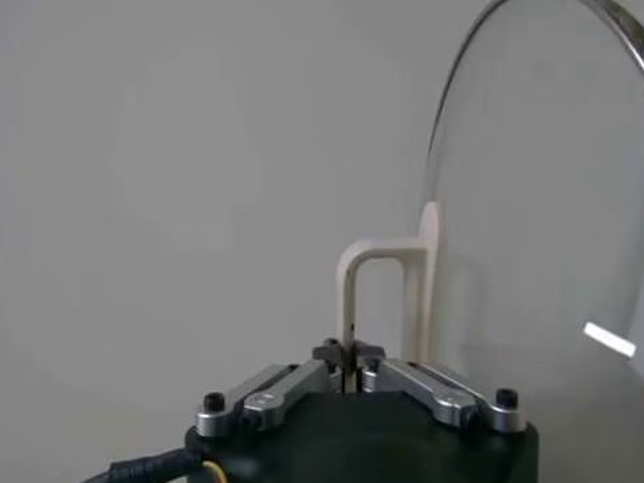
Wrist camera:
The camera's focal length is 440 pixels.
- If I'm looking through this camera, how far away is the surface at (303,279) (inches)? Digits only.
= 24.4
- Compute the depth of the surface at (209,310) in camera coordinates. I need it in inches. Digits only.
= 25.8
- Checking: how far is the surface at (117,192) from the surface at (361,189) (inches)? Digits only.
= 13.3
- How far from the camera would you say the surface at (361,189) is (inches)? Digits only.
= 22.4
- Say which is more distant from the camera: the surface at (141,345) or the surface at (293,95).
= surface at (141,345)
